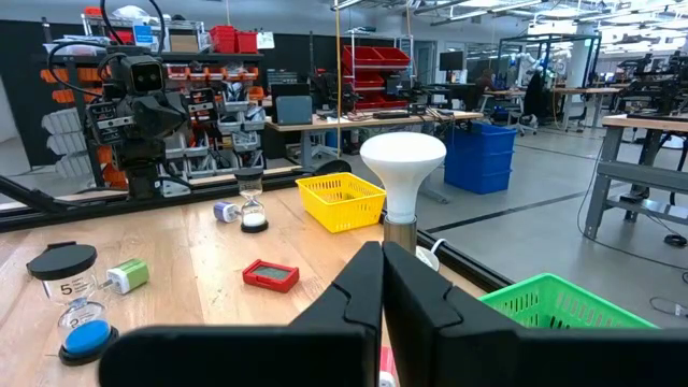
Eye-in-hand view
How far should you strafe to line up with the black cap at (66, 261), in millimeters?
Probably 247 mm left.
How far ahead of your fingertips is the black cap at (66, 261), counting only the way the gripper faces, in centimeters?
Something like 15.7 cm.
